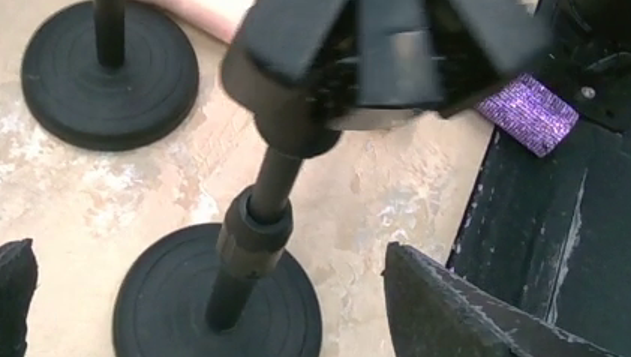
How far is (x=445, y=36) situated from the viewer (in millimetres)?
110

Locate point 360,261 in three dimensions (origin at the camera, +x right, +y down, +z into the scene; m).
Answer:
(0.025, 0.048, 0.382)

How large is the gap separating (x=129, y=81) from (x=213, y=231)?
0.107 meters

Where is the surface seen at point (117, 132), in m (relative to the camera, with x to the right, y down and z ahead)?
(-0.116, -0.027, 0.366)

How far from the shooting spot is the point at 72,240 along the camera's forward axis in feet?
1.128

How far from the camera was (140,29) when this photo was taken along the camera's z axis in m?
0.400

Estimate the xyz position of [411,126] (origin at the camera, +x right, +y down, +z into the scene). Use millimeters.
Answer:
(62, -35, 436)

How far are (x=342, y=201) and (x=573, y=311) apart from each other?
0.478ft

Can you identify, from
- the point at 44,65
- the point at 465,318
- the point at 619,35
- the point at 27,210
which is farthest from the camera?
the point at 619,35

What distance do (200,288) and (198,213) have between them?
51 millimetres

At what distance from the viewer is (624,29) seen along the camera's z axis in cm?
48.3

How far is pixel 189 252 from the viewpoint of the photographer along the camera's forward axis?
34.5 cm

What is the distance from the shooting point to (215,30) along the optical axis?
413 millimetres

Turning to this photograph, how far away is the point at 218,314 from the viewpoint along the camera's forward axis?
1.029ft

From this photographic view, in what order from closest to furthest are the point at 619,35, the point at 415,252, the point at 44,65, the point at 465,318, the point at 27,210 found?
the point at 465,318 < the point at 415,252 < the point at 27,210 < the point at 44,65 < the point at 619,35

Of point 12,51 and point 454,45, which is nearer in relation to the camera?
point 454,45

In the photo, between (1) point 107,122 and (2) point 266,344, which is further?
(1) point 107,122

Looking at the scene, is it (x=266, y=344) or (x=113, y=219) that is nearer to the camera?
(x=266, y=344)

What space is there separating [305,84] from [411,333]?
0.179 ft

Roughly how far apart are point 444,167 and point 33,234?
25.5 centimetres

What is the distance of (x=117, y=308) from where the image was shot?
32.6 centimetres

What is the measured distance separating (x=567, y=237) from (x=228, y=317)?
223mm

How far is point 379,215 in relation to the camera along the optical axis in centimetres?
39.9
